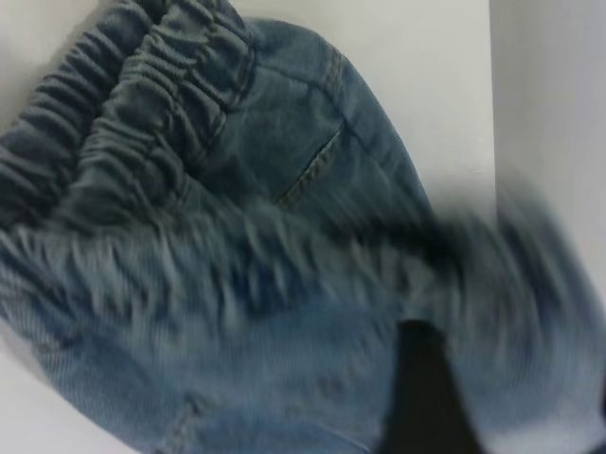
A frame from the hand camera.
Which of the two, pixel <436, 23> or pixel <70, 438>, is further from the camera? Answer in a sentence. -> Pixel <436, 23> is further.
Which of the two, pixel <385, 54> or pixel <517, 117>, is further from the camera? Answer in a sentence. -> Pixel <517, 117> is further.
Which of the two, pixel <529, 80> or pixel <435, 390>, is further from the camera? Answer in a sentence. -> Pixel <529, 80> is further.
Could you estimate how far pixel <465, 175> is from the camera? Tell me briefly. -> 46.3 centimeters, roughly.
Using depth, how far is pixel <436, 23> from pixel <529, 80>? Tell me briefly. -> About 19.7 centimeters.
Please compute the straight-line distance between pixel <465, 175> and pixel <385, 54>. Tell me briefly. -> ~17.7 centimeters
